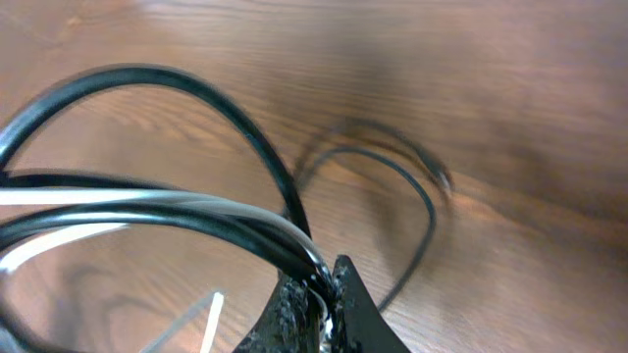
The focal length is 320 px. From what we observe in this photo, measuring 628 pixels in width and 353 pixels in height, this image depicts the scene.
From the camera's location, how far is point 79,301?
38.2cm

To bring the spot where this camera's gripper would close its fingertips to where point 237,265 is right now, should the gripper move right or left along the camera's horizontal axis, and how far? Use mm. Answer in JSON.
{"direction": "left", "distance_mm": 69}

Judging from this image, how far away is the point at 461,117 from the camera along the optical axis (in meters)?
0.254

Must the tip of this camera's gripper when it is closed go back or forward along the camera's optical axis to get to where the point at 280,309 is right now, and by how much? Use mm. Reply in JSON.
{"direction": "back", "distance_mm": 29}

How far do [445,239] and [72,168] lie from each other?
0.557 metres

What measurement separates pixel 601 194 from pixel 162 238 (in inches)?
15.29

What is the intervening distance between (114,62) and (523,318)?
0.686m

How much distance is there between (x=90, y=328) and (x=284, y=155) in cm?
29.8

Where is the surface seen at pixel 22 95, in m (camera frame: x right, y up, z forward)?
(-0.665, 0.184, 0.726)

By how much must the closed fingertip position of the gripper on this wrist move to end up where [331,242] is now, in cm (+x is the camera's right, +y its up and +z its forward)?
(1.7, -2.1, 17.1)

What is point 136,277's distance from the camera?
0.353 metres

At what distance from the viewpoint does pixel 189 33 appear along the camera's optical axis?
1.610 ft

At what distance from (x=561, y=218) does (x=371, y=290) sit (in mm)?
135

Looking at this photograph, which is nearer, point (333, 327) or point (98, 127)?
point (333, 327)

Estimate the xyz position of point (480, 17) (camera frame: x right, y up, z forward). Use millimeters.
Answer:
(149, 140, 278)

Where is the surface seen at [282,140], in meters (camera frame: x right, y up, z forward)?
(-0.030, 0.036, 0.329)

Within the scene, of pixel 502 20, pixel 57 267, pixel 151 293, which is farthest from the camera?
pixel 57 267

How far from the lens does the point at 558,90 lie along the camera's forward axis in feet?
0.752

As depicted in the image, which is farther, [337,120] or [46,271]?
[46,271]

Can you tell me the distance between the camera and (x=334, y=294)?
2.79 inches

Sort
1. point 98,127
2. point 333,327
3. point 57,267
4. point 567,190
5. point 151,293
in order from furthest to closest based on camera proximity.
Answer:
1. point 98,127
2. point 57,267
3. point 151,293
4. point 567,190
5. point 333,327

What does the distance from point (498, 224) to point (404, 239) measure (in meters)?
0.064

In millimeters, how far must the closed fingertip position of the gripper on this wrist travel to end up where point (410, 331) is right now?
159

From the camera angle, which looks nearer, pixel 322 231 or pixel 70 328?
pixel 322 231

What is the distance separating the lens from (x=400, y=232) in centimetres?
24.4

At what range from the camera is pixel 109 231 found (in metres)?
0.405

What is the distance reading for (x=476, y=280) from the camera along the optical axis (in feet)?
0.692
